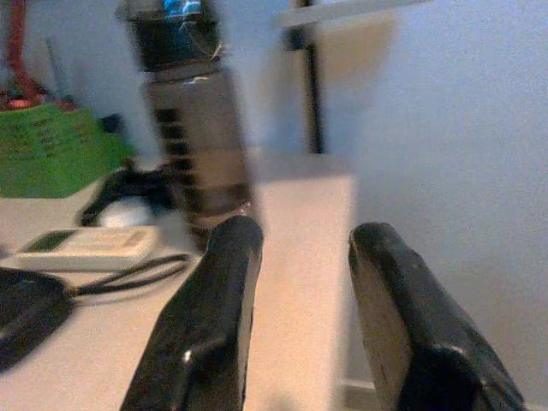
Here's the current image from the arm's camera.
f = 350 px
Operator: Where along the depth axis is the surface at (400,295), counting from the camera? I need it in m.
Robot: 0.066 meters.
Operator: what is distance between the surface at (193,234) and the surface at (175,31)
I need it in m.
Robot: 0.166 meters.
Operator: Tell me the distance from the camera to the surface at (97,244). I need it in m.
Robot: 0.337 meters.
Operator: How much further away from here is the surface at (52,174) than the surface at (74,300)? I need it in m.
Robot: 0.231 meters.
